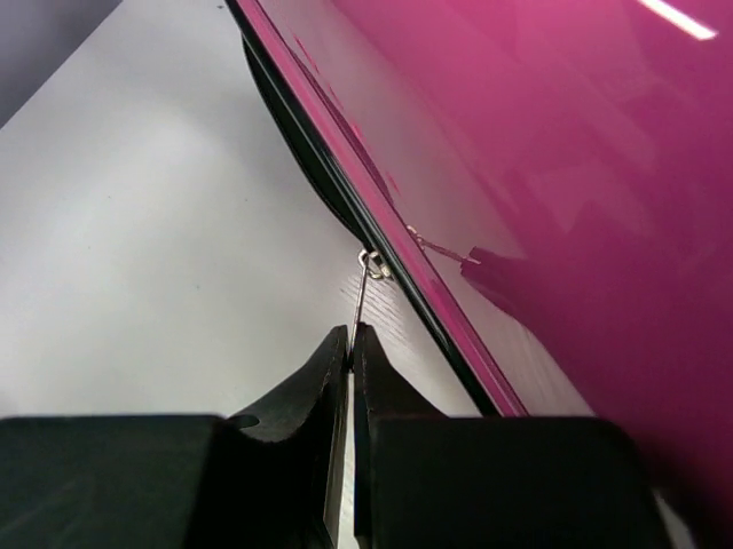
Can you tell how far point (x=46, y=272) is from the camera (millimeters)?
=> Approx. 327 mm.
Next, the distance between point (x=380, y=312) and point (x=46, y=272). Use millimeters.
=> Approx. 255 mm.
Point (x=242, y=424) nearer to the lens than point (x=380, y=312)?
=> Yes.
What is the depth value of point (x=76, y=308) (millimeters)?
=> Approx. 311 mm.
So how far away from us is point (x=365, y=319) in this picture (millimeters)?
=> Approx. 259 mm.
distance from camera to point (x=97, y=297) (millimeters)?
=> Approx. 309 mm.
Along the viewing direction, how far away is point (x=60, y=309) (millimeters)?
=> Approx. 314 mm.
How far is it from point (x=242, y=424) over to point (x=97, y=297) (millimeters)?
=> Approx. 290 mm.
